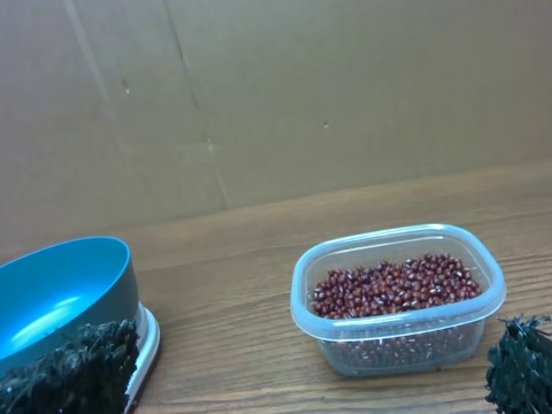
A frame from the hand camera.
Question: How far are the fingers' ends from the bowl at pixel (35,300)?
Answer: About 40.0 centimetres from the bowl at pixel (35,300).

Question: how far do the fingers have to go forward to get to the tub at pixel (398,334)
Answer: 12.1 centimetres or so.

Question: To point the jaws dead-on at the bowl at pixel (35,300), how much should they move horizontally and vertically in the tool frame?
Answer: Move 28.6 centimetres left and 16.9 centimetres down.

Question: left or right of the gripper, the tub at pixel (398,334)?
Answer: Pretty sure it's right.

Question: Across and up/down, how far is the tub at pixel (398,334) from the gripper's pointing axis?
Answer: Move 5.2 centimetres right and 11.2 centimetres down.

